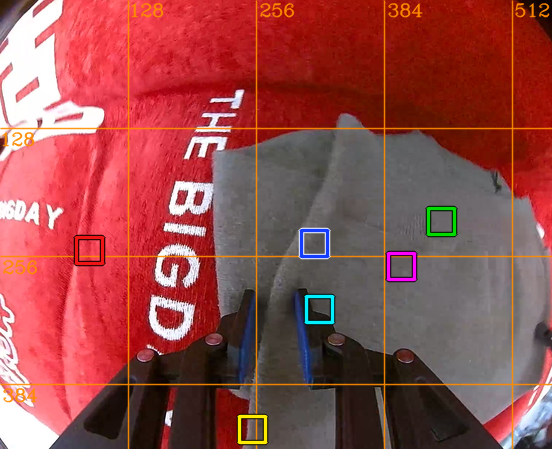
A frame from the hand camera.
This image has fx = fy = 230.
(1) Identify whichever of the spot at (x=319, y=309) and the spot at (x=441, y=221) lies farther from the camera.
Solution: the spot at (x=441, y=221)
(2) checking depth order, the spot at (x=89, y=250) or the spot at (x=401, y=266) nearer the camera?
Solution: the spot at (x=401, y=266)
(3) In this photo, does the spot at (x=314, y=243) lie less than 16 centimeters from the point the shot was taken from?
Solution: yes
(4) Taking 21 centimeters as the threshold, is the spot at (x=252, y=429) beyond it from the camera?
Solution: no
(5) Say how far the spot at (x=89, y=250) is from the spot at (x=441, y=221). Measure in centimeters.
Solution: ~28.4 centimeters
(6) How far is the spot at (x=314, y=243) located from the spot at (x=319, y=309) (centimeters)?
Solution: ~3.5 centimeters
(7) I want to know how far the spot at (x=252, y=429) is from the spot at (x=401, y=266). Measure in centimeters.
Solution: ~13.2 centimeters
